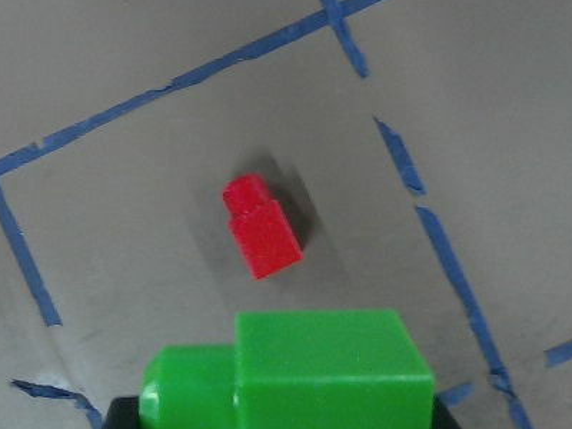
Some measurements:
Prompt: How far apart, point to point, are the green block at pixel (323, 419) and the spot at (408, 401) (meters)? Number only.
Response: 0.016

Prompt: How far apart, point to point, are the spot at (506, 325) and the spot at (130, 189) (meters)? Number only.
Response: 0.240

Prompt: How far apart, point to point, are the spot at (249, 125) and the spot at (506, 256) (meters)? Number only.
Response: 0.172

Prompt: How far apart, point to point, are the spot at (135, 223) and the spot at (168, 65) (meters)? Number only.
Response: 0.099

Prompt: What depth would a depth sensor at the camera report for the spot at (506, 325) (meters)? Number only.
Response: 0.412

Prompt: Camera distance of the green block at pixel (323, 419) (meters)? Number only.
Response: 0.127

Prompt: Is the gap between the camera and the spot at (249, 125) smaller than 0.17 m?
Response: No.

